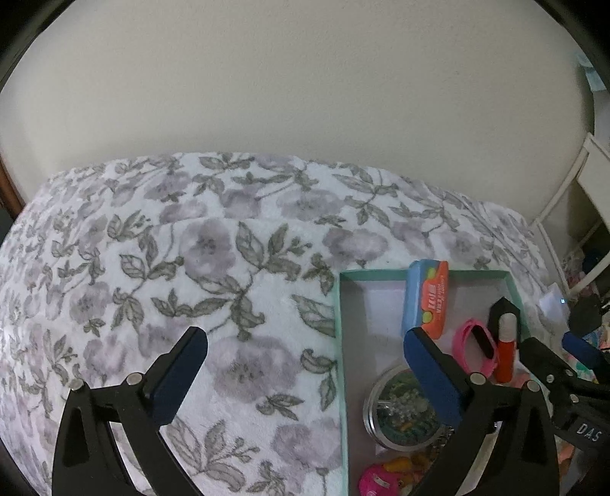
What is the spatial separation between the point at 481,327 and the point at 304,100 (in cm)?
36.0

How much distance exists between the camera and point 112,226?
241 millimetres

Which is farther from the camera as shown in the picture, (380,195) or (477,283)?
(380,195)

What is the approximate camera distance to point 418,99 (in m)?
0.247

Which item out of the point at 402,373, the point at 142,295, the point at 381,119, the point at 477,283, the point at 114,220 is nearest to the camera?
the point at 402,373

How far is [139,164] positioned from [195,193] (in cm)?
18.7

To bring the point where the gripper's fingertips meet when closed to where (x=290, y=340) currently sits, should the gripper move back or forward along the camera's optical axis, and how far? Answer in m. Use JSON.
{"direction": "forward", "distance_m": 0.056}

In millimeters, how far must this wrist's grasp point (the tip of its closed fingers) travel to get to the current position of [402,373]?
85

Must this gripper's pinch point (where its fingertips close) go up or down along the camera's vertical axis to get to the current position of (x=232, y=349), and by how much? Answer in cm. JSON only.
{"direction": "down", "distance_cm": 3.7}

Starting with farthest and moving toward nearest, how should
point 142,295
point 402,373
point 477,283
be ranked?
1. point 477,283
2. point 142,295
3. point 402,373

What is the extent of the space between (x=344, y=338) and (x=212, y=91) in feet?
1.249

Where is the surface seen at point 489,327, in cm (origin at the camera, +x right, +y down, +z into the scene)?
(20.0, 7.0, 18.6)

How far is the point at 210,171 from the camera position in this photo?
306mm

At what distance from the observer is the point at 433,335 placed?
17.0 cm

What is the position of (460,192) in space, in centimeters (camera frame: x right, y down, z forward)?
(28.7, -12.6, 34.5)

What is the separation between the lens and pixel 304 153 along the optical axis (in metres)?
0.343

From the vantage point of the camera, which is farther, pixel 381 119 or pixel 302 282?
pixel 381 119

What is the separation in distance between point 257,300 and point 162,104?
0.376m

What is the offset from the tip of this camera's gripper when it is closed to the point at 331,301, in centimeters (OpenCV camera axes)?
(2.5, 0.1, 7.7)

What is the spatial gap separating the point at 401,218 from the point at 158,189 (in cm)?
34.1

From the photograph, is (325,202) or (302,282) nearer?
(302,282)

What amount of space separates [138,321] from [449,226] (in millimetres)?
387

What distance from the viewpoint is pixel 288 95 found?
10.88 inches

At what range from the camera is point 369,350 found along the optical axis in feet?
0.597

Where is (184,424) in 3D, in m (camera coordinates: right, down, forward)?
(-0.096, 0.130, 0.136)

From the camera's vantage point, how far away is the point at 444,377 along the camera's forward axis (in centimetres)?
6.7

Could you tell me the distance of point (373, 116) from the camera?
11.21 inches
